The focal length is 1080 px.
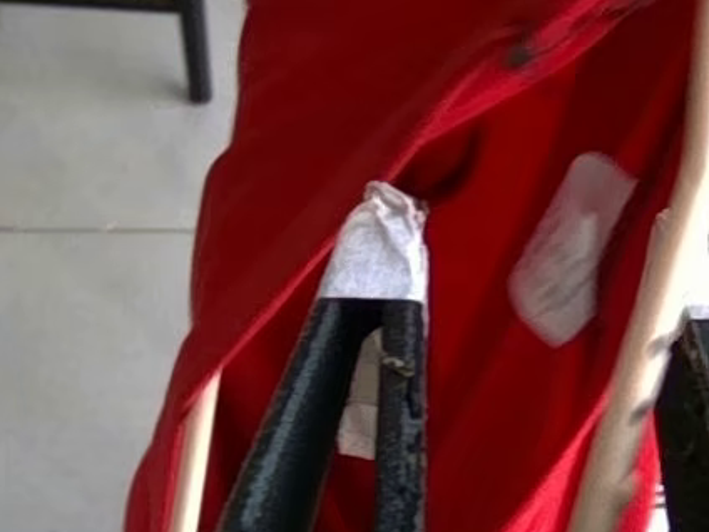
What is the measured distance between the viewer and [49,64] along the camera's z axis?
1344 millimetres

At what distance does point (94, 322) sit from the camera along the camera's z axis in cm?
110.8

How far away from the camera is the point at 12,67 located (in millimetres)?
1334

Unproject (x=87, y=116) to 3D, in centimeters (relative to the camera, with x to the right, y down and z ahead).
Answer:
(-30.7, -17.5, 129.5)

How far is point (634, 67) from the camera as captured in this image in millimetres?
135

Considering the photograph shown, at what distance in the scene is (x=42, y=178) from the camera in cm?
122.7

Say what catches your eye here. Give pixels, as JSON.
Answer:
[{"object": "garment", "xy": [410, 9]}]

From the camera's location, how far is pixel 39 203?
3.952 feet

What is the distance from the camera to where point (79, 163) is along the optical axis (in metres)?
1.247

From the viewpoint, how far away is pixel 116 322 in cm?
111.1
